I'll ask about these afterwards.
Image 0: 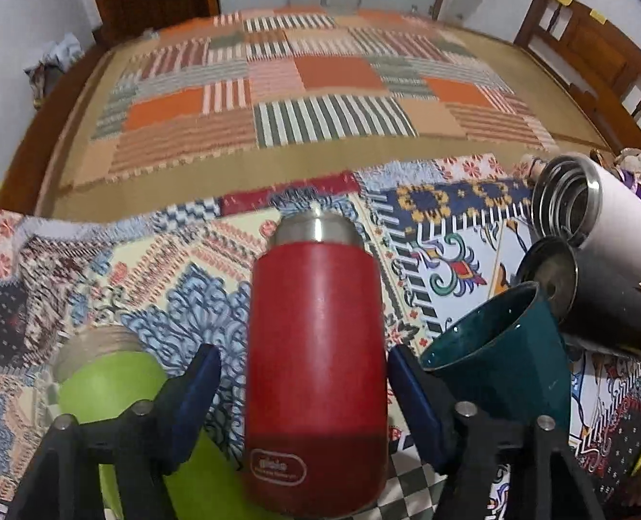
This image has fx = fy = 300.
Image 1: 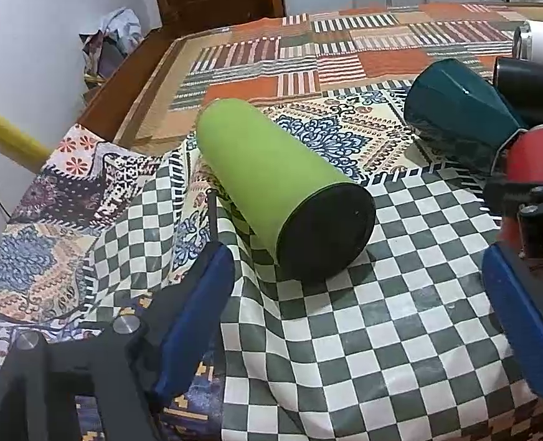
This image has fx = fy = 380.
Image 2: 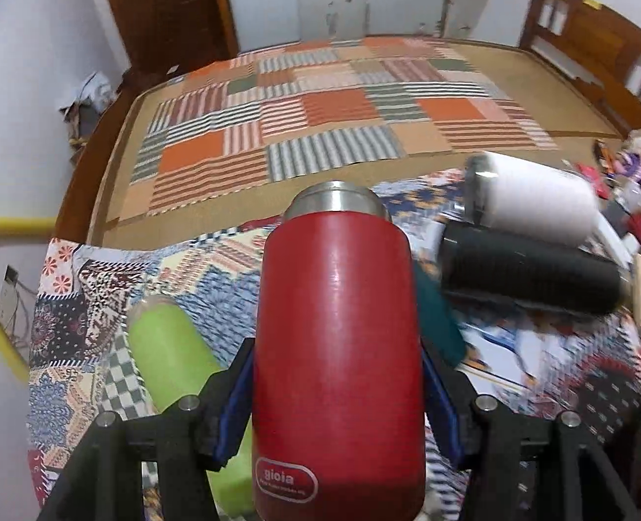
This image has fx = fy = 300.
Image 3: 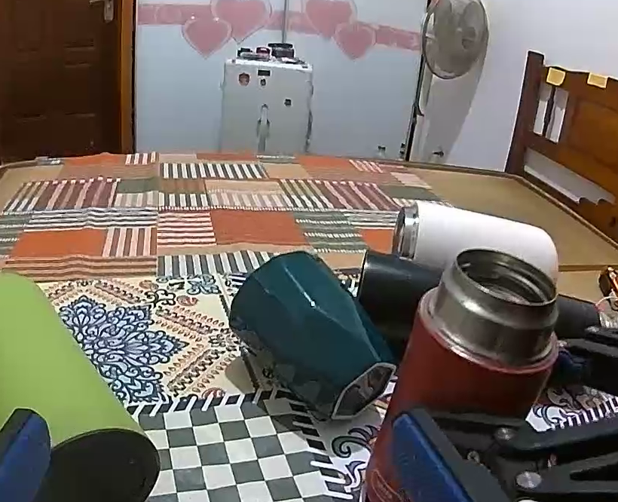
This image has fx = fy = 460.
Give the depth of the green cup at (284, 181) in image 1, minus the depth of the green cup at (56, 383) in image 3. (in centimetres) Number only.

3.8

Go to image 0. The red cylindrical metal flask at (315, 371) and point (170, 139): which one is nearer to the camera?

red cylindrical metal flask at (315, 371)

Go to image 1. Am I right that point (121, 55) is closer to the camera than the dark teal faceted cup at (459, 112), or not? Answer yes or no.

No

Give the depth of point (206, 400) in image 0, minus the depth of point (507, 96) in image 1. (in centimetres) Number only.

-16.9

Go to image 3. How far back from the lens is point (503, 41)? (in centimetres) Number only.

177.5

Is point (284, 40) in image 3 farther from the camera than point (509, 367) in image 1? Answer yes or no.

Yes

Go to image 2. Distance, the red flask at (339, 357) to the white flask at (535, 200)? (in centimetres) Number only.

22.9

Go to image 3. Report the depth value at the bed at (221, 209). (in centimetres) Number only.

100.0

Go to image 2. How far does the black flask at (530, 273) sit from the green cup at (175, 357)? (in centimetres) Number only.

26.6

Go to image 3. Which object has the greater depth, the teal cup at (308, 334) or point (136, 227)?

point (136, 227)

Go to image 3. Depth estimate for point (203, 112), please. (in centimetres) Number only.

210.7

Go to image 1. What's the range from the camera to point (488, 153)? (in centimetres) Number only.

22.7

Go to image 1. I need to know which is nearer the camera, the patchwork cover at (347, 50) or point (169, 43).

patchwork cover at (347, 50)

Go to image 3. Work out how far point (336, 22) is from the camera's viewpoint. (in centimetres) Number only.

208.2

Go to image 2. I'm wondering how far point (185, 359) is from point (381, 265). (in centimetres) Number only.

15.8

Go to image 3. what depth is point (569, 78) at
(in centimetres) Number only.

143.0

